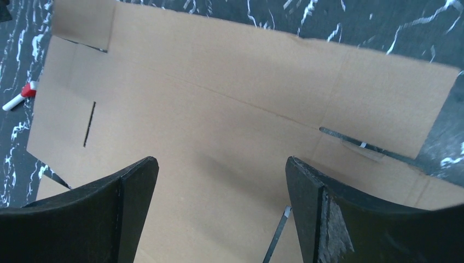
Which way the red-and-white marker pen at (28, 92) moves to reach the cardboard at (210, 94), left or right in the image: right.
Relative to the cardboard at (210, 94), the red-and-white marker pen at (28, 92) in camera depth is farther.
